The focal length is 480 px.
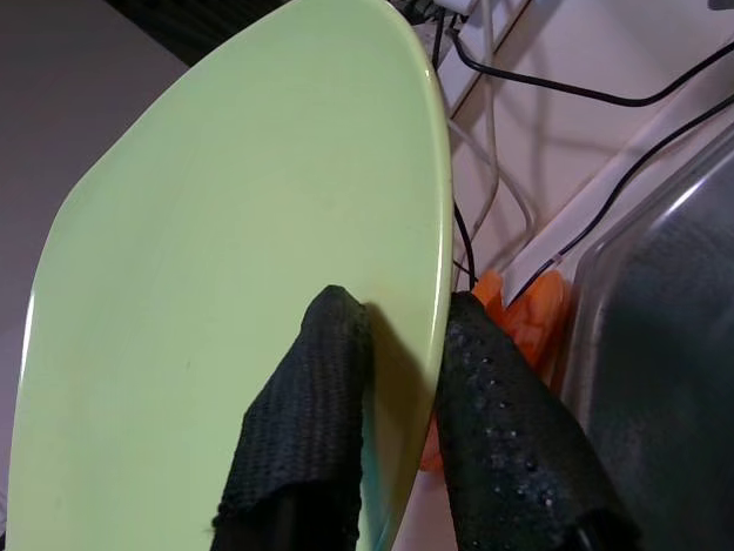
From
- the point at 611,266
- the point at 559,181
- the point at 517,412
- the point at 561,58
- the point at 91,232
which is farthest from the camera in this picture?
the point at 559,181

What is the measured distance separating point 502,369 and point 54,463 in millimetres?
199

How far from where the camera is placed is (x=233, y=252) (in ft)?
0.486

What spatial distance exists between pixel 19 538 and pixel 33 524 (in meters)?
0.012

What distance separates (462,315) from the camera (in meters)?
0.081

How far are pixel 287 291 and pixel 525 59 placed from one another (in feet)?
1.480

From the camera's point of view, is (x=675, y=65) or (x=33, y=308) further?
(x=675, y=65)

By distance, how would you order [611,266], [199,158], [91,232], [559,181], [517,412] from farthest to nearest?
[559,181]
[611,266]
[91,232]
[199,158]
[517,412]

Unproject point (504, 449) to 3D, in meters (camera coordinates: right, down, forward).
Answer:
(0.018, 0.023, 0.061)

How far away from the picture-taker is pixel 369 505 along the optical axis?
8.6cm

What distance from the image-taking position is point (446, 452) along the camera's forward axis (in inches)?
2.73

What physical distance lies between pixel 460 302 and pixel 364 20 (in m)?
0.084

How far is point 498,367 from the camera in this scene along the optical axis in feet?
0.227

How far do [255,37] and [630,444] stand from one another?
0.290m

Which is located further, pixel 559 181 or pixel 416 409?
pixel 559 181

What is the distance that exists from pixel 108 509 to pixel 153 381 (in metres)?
0.045

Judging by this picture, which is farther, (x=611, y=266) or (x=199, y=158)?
(x=611, y=266)

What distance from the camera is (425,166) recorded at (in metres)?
0.097

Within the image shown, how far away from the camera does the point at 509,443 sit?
0.061 meters

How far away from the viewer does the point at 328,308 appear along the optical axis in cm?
8.4

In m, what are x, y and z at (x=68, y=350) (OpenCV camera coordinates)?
(-0.135, 0.034, 0.211)

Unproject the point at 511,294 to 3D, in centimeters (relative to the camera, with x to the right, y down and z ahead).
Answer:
(18.2, 2.4, 58.7)

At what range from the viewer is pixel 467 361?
0.072 metres
